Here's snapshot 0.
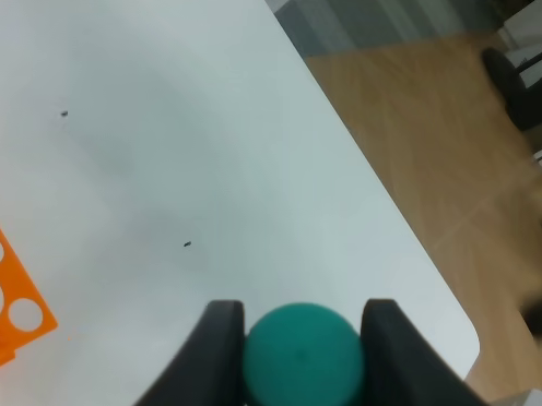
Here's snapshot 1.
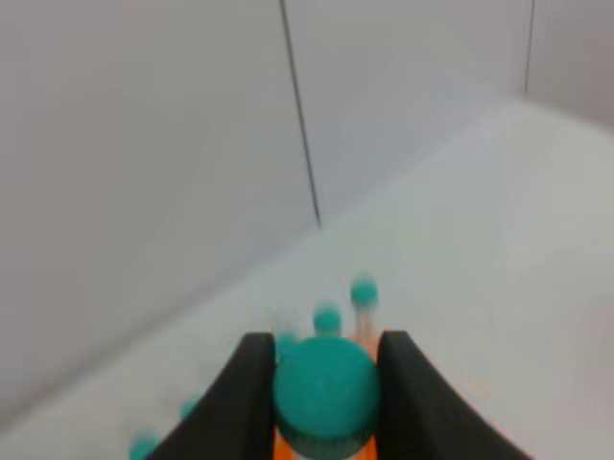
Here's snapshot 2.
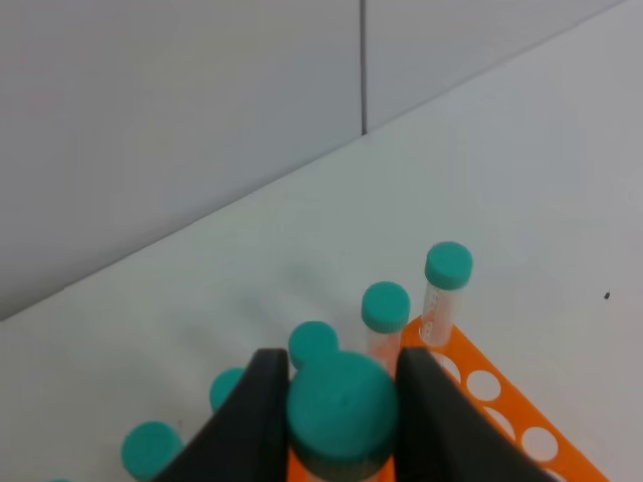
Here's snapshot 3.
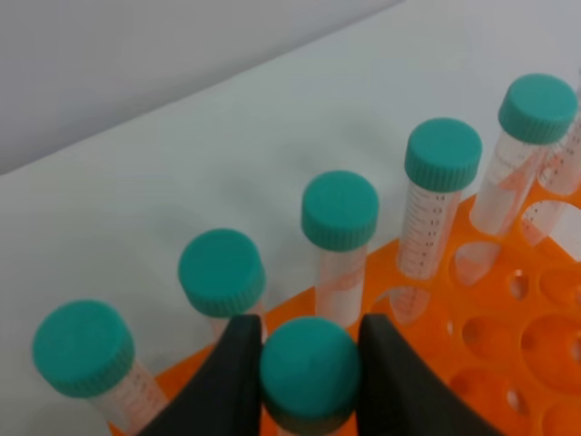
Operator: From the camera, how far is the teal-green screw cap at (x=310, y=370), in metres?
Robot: 0.105
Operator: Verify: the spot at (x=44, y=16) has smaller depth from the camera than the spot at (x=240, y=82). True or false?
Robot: True
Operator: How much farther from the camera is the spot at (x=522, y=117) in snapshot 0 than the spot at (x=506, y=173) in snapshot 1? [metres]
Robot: 2.950
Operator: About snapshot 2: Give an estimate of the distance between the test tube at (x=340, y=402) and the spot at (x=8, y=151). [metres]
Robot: 0.328
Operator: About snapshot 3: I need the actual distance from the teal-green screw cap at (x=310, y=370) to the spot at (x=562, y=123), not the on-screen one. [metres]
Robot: 0.118
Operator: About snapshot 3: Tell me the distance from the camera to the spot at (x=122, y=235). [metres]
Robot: 0.312
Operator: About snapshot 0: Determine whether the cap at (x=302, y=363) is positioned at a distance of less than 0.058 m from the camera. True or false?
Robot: False
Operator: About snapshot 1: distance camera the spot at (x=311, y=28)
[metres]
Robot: 0.547
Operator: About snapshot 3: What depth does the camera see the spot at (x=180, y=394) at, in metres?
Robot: 0.089
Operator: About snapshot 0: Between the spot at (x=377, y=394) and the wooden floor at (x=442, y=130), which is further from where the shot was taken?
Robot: wooden floor at (x=442, y=130)
